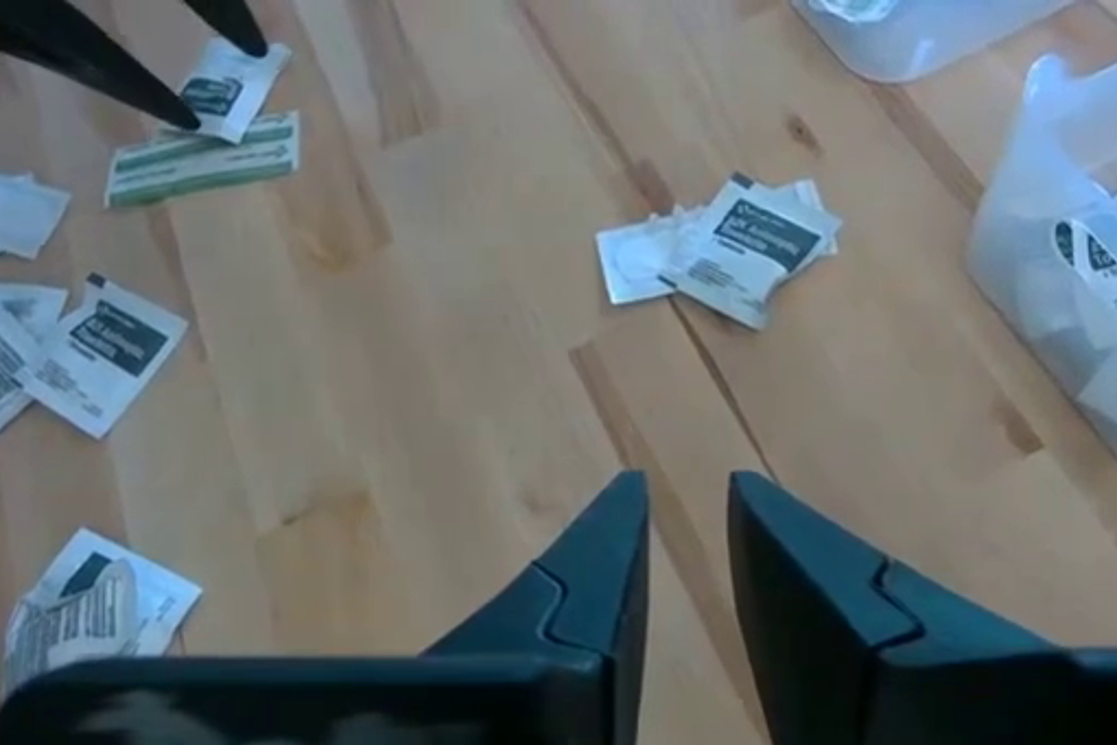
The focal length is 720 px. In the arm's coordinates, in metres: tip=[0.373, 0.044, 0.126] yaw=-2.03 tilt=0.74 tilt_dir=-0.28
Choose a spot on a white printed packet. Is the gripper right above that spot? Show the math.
White printed packet: pixel (116, 337)
Going straight down, the gripper lands at: (731, 592)
Gap right in the image ≈ -0.244 m
Gap up in the image ≈ 0.101 m
Image right, in the arm's axes = (cos(yaw), sin(yaw)) = (cos(-2.03), sin(-2.03)) = (-0.443, -0.896)
Image up, in the arm's axes = (-sin(yaw), cos(yaw)) = (0.896, -0.443)
Move = gap right · image right + gap up · image up = -0.244 · (-0.443, -0.896) + 0.101 · (0.896, -0.443) = (0.199, 0.174) m
Target = tip + move = (0.373, 0.044) + (0.199, 0.174) = (0.572, 0.218) m
Distance to move = √(0.199² + 0.174²) = 0.264 m
Lined up (within 0.02 m)? 0.264 ≥ 0.02, so no
